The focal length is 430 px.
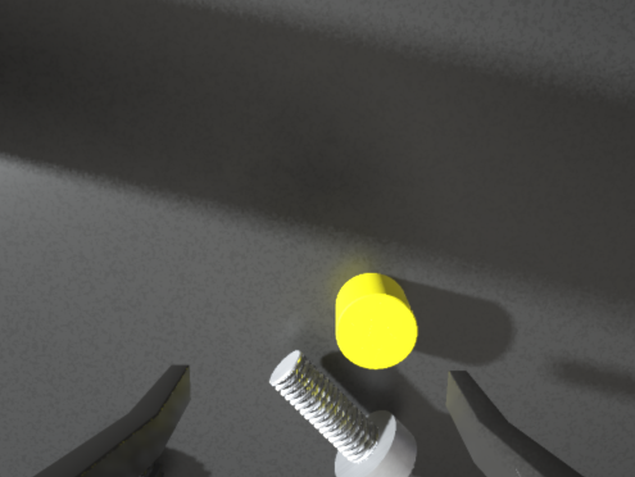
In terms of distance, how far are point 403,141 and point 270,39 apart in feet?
0.23

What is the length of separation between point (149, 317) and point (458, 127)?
17.1 cm

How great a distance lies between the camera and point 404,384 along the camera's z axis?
0.21m

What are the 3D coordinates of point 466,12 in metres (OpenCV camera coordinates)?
(0.061, -0.093, 0.176)

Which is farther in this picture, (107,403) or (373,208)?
(107,403)

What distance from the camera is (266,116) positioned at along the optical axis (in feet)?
0.62

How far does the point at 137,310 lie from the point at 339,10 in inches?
6.55

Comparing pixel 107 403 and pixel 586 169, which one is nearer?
pixel 586 169

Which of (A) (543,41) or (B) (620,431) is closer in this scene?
(A) (543,41)

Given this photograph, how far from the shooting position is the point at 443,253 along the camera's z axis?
0.654 ft

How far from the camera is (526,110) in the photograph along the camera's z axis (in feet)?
0.60

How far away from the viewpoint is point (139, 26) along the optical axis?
0.18 m

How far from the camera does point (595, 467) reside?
221 mm

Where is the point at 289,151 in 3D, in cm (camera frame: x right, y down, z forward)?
(-1.3, -3.9, 19.2)

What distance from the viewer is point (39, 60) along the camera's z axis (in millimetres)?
188

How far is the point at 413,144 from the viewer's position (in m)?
0.19
